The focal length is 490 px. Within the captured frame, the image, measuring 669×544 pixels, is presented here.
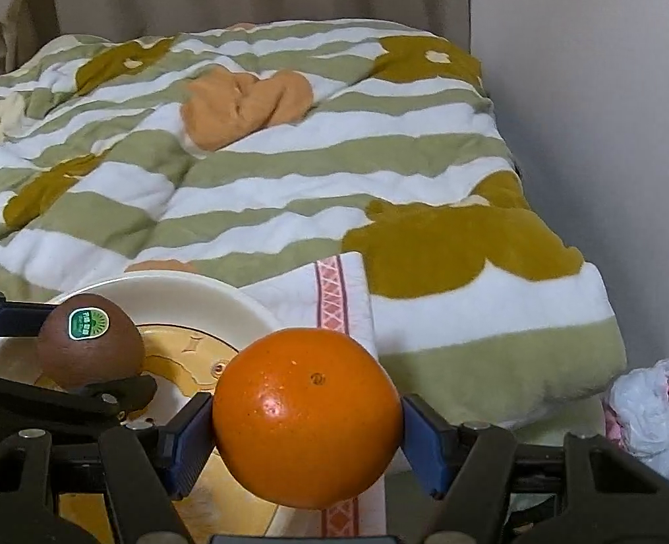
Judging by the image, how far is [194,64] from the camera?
889mm

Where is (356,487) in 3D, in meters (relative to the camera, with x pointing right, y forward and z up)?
(0.006, 0.120, -0.056)

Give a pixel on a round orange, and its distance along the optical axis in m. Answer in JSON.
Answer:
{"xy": [306, 415], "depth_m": 0.115}

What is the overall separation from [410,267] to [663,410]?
0.376 meters

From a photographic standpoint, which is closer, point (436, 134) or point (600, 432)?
point (600, 432)

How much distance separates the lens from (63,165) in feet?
2.268

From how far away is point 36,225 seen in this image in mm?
552

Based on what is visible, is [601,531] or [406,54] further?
[406,54]

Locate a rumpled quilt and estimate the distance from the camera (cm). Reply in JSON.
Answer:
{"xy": [232, 197], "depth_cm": 65.2}

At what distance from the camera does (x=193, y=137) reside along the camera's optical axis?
704mm

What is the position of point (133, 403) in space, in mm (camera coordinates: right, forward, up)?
(-93, 210, -61)

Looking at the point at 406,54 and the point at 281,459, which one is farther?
the point at 406,54

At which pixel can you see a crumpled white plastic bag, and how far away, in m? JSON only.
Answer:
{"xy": [656, 413], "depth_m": 0.483}

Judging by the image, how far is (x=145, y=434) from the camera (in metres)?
0.099

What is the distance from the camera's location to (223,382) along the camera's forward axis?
0.128 meters

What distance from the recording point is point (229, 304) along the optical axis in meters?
0.251

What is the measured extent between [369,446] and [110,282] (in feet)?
0.646

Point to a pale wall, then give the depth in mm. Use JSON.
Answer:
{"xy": [659, 78], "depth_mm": 485}

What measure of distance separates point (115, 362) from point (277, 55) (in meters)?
0.860

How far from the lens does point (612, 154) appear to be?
2.075 ft

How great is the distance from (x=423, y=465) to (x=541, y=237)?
36.2 cm
